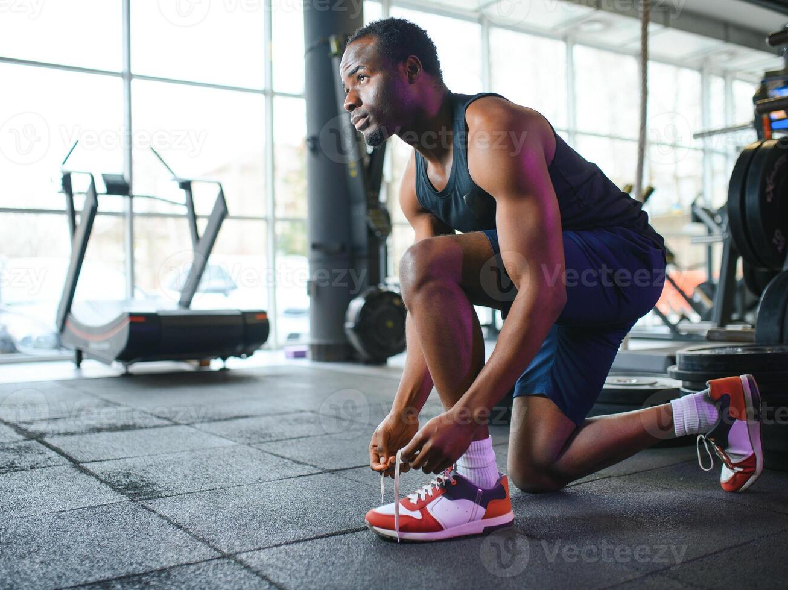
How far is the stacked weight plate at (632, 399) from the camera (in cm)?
216.4
